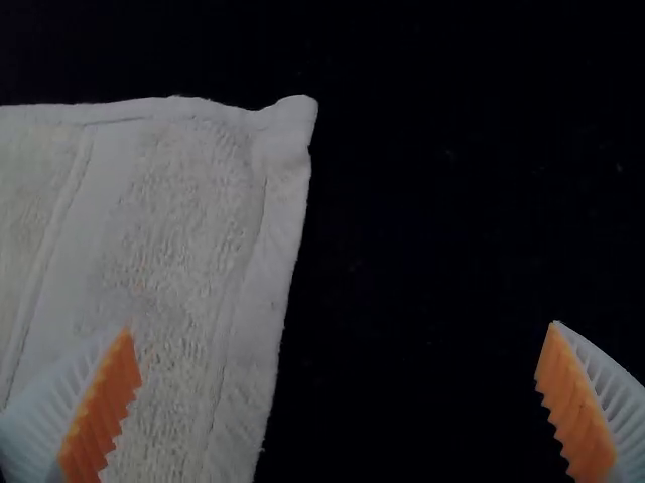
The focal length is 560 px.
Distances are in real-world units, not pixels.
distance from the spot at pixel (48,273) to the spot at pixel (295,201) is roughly 81 millimeters
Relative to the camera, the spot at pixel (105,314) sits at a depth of 145 millimeters.
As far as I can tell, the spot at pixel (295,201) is 151 millimeters from the camera.
